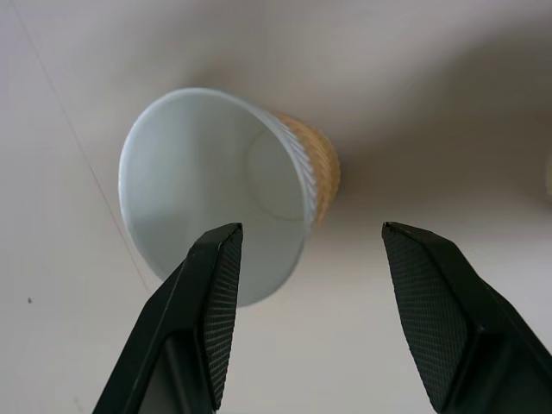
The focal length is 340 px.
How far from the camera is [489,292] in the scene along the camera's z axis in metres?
0.07

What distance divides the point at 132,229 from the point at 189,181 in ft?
0.11

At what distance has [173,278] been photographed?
70mm

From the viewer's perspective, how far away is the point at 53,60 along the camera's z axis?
0.24 m

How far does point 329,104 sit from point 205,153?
0.223ft

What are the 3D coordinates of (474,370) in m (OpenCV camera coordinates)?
(0.037, 0.030, 0.062)

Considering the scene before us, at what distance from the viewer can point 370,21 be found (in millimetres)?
155

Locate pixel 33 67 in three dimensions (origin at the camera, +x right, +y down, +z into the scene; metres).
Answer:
(-0.181, -0.105, 0.250)

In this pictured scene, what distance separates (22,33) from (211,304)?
289 millimetres

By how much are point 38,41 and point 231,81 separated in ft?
0.54

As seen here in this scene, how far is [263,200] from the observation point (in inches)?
7.19

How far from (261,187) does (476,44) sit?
11.6 centimetres

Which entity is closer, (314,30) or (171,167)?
(171,167)

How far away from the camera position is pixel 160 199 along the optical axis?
0.14m

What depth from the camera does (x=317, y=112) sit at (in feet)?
0.57

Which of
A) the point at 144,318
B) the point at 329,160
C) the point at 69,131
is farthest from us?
the point at 69,131

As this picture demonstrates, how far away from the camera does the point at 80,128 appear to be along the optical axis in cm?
24.6

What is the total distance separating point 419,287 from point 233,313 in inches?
1.80

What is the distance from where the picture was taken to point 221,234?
3.51 inches

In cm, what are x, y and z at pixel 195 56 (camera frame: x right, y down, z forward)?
(-4.6, -8.7, 19.3)

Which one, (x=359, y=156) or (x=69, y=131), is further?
(x=69, y=131)

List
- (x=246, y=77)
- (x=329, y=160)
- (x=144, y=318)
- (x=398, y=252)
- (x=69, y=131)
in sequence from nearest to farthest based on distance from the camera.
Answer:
(x=144, y=318) < (x=398, y=252) < (x=329, y=160) < (x=246, y=77) < (x=69, y=131)

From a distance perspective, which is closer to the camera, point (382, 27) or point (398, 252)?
point (398, 252)
